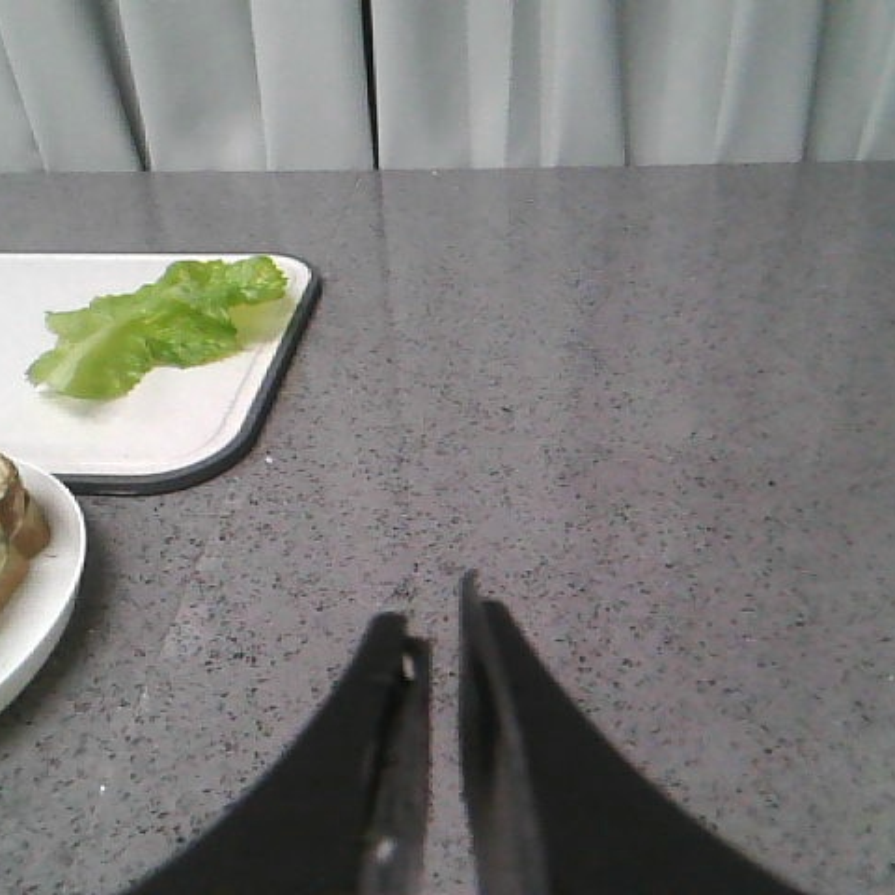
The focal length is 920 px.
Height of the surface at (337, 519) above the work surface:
0.0 inches
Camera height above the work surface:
9.8 inches
